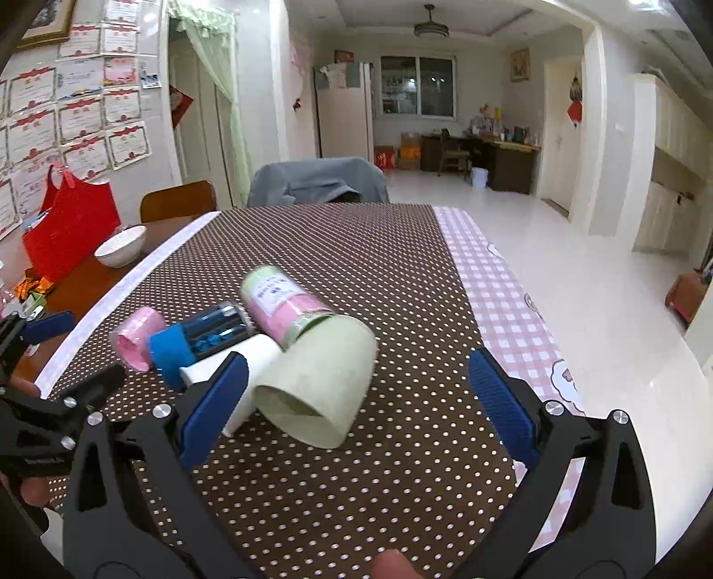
[request] Measure the straight-line distance from point (376, 370) to point (258, 316).
[A] 0.79 m
[B] 0.14 m
[C] 0.44 m
[D] 0.24 m
[reply] B
[request] Of point (376, 370) and point (206, 165), is the latter farther from the camera?
[A] Yes
[B] No
[reply] A
[request] Point (158, 263) and point (258, 316): which one is nearer to the camera?
[A] point (158, 263)
[B] point (258, 316)
[reply] B
[request] At what distance from the camera does point (570, 252) appear?
[A] 1.87 m
[B] 0.74 m
[C] 1.17 m
[D] 0.46 m
[reply] A
[request] Of point (562, 262) and point (237, 165), is the latter farther from the camera?
[A] Yes
[B] No
[reply] A
[request] Distance of point (206, 165) relative to point (570, 252)?
[A] 4.94 m
[B] 3.29 m
[reply] B
[request] How far is it from point (237, 165) over to point (562, 262)?
[A] 1.36 m
[B] 2.82 m
[reply] B
